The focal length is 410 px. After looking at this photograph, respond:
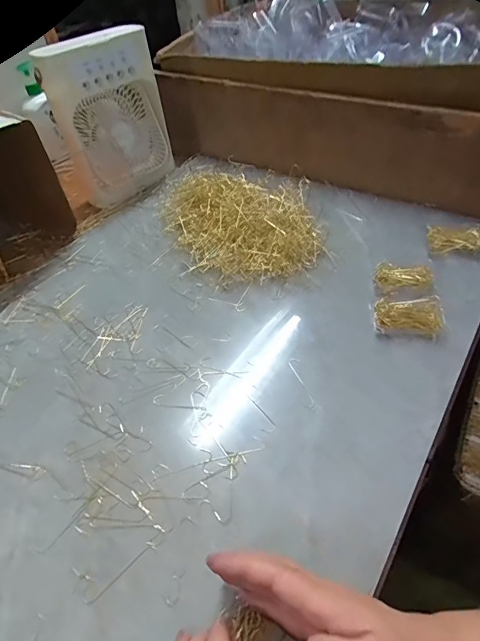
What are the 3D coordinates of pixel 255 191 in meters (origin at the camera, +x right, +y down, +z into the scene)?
(0.025, -0.207, 0.659)

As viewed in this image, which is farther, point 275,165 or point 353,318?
point 275,165

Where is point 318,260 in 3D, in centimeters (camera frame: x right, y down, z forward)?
(11.4, -8.6, 58.8)

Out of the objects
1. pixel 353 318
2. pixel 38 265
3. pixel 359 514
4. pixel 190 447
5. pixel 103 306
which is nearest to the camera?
pixel 359 514

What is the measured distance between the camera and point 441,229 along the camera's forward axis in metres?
0.591

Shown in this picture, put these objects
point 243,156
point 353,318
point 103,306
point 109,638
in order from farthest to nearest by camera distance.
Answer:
1. point 243,156
2. point 103,306
3. point 353,318
4. point 109,638

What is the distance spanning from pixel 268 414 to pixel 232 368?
0.242 feet

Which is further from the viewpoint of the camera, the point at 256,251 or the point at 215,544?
the point at 256,251

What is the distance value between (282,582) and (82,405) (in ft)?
0.951

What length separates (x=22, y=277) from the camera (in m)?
0.635

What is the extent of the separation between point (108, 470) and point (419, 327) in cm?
37.1

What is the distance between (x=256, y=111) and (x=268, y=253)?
344 millimetres

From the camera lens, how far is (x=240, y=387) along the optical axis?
1.468 ft

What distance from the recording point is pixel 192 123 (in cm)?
86.8

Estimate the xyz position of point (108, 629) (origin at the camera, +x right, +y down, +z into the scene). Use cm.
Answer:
(-9.9, 23.3, 30.9)

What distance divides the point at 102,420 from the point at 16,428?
3.73 inches

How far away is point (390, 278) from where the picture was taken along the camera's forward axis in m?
0.531

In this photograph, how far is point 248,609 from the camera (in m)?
0.301

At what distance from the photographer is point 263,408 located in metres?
0.428

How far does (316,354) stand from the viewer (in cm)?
47.4

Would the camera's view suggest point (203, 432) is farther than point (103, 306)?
No

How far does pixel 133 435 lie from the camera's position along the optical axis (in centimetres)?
42.3

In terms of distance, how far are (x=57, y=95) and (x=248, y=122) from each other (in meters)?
0.333
